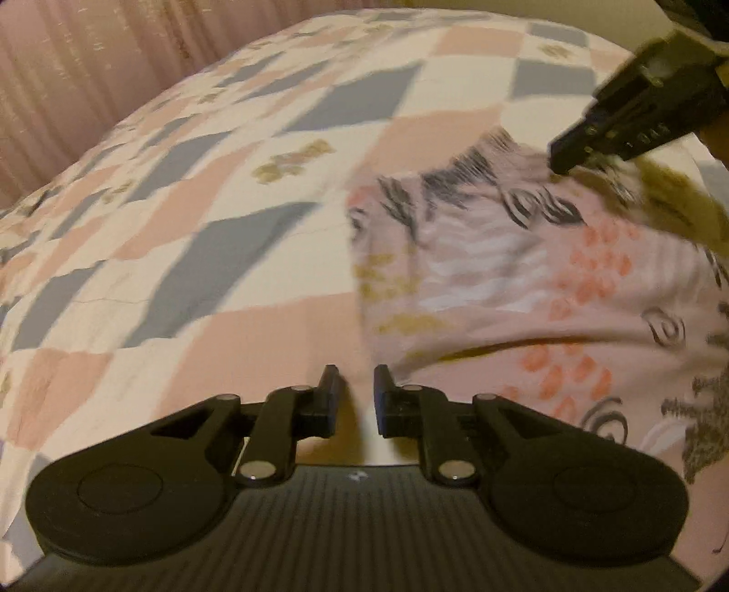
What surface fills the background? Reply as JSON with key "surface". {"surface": "checkered fabric sheet"}
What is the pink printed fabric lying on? It is lying on a checkered sheet.
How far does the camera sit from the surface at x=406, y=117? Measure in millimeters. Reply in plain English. About 330 mm from the camera.
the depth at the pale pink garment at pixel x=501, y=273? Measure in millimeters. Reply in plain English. The depth is 159 mm.
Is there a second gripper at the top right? Yes, there is.
